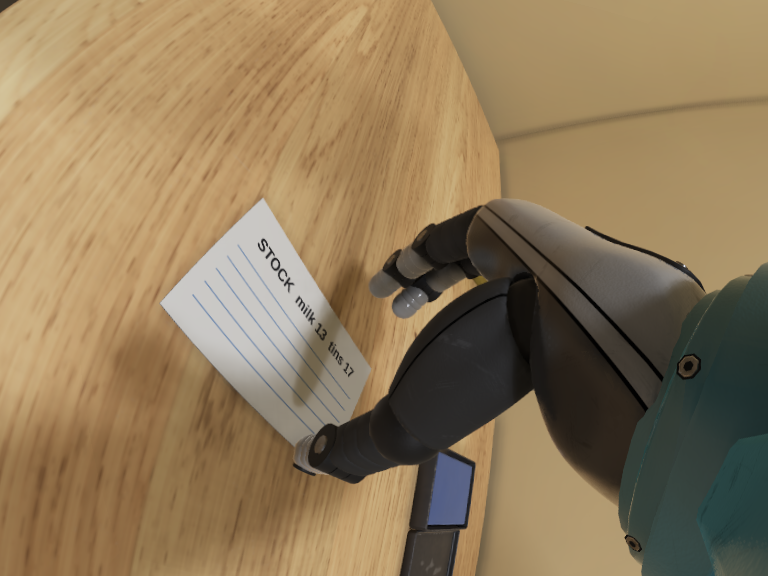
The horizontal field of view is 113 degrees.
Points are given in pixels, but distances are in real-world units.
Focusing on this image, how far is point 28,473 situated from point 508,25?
0.842 meters

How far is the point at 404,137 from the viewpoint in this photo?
1.132 feet

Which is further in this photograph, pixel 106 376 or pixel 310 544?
pixel 310 544

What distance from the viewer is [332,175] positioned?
23.8cm

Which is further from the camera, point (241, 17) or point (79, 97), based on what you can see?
point (241, 17)

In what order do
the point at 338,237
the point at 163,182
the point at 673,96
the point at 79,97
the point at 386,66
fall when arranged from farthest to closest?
the point at 673,96, the point at 386,66, the point at 338,237, the point at 163,182, the point at 79,97

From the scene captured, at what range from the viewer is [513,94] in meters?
0.735

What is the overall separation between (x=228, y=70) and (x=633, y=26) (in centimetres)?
76.7

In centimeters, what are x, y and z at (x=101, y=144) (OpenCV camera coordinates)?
(-10.2, -5.2, 10.9)

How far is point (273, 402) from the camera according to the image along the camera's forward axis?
0.559ft

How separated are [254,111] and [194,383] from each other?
0.447ft

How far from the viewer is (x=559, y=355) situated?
0.066 metres

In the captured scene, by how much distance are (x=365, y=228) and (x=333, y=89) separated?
102 millimetres

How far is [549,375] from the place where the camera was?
0.224 ft

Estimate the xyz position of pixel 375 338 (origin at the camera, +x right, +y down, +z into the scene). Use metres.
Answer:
(-0.006, 0.034, 0.260)

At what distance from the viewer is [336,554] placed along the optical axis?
7.54 inches

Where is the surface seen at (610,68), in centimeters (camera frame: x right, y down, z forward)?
(46.1, -44.7, 61.6)

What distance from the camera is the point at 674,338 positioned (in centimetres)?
5.0

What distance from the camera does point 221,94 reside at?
0.162 meters

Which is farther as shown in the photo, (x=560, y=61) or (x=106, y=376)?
(x=560, y=61)

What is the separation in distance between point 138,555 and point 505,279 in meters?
0.154

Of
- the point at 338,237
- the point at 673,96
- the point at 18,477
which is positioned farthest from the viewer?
the point at 673,96

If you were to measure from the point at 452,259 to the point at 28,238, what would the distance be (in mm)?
159
